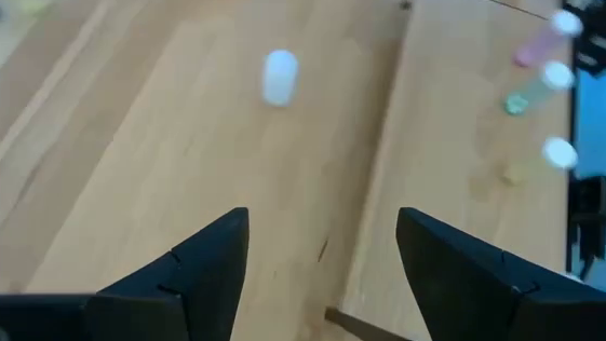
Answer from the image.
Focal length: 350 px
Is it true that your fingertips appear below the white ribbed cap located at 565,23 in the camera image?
Yes
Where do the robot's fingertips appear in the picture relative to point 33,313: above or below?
Above
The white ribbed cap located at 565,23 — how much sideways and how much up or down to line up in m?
0.261 meters to the right, 0.072 meters up
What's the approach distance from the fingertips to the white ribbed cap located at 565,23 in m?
About 0.272 meters
